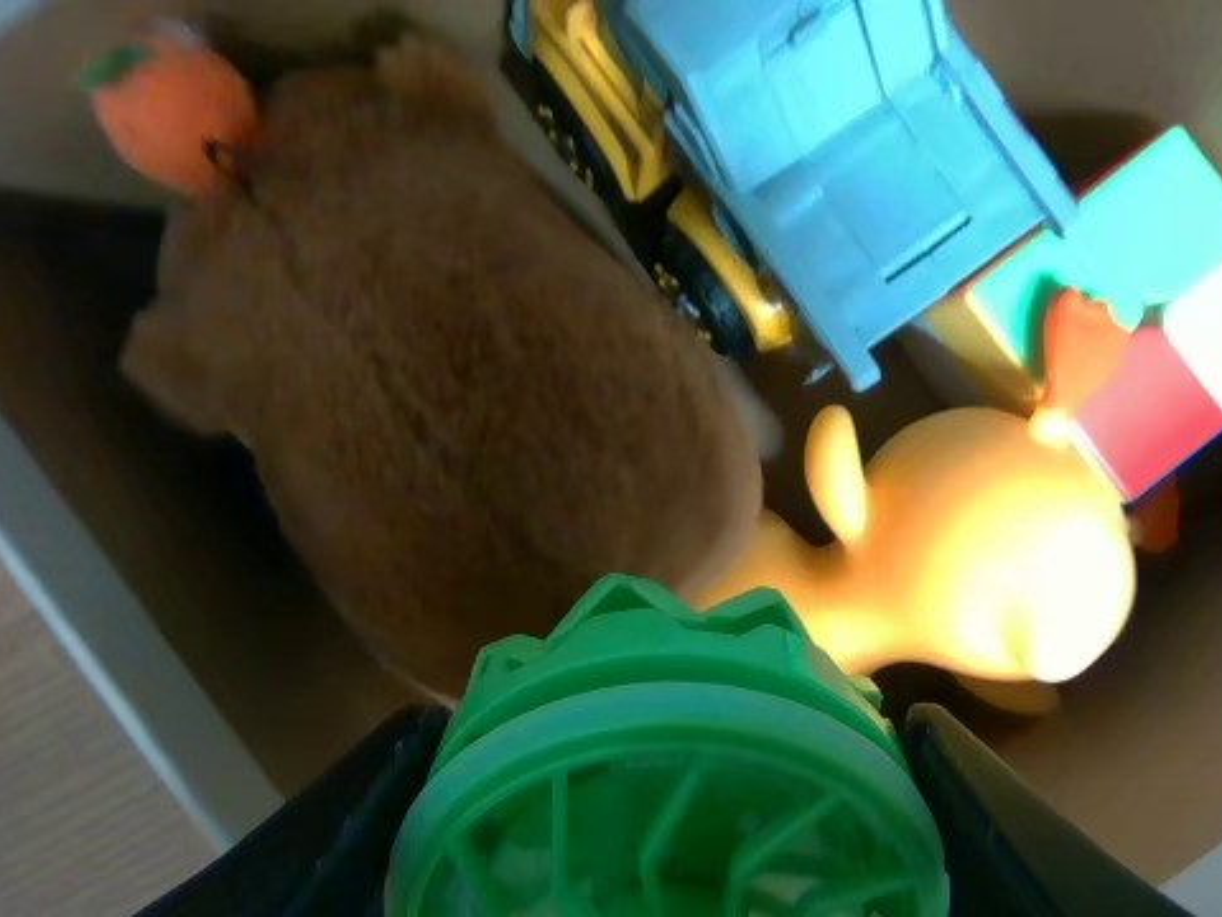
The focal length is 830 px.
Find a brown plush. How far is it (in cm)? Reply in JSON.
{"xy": [464, 390], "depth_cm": 10.6}
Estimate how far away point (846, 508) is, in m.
0.147
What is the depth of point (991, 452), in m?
0.141
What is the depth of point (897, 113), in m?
0.131
